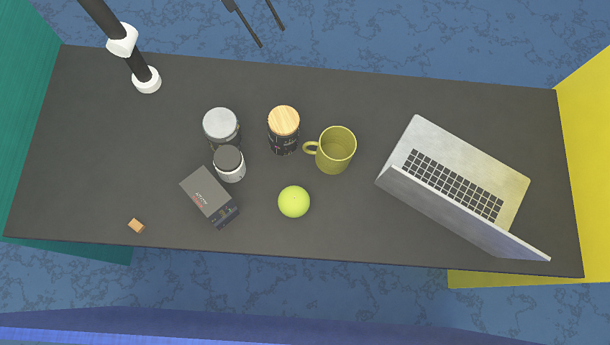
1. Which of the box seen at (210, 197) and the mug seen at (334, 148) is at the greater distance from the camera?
mug
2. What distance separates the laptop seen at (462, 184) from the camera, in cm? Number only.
98.9
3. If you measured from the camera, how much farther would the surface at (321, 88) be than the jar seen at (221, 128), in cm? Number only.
17.4
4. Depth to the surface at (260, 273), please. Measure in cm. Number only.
168.2
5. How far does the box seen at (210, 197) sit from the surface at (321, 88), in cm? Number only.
46.1
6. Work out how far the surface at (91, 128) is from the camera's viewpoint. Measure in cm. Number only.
98.4
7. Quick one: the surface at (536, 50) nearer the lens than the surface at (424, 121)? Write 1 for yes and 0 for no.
0
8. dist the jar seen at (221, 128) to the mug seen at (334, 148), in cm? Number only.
29.6
